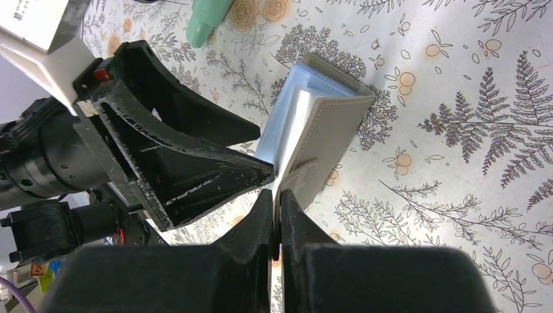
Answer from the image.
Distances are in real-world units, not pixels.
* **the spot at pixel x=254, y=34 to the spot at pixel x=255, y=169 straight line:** 15.6 cm.
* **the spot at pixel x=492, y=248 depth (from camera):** 18.8 cm.
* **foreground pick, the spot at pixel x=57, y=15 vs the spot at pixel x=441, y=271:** The spot at pixel x=441, y=271.
